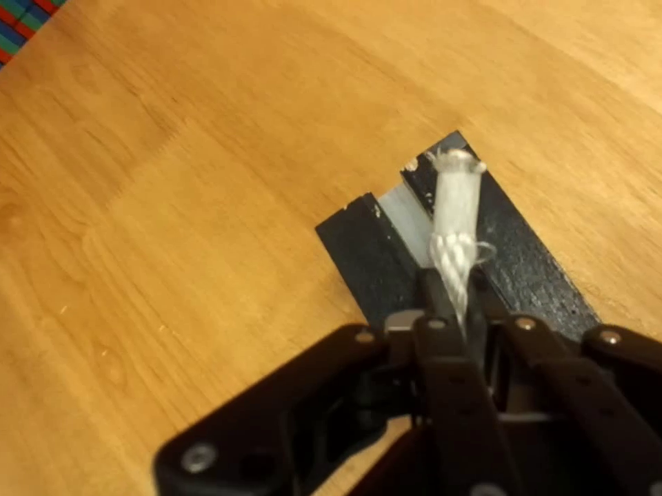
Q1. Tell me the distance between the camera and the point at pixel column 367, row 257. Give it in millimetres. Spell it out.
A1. one hundred eighty-nine millimetres

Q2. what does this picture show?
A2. A black gripper with a white frayed cord-like piece at its tips, above a flat black object with a grey strip on a wooden surface.

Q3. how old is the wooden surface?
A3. Can't tell from a photo.

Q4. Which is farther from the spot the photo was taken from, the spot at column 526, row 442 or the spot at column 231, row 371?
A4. the spot at column 231, row 371

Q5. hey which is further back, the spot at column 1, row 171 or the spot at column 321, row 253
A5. the spot at column 1, row 171

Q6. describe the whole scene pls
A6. A black gripper comes in from the bottom of the frame over a light wood-grain surface, with a white, frayed, cord-like piece at its jaws. Under it is a flat black piece with a pale grey strip running along it. A bit of something with red, green and blue stripes shows in the top left corner.

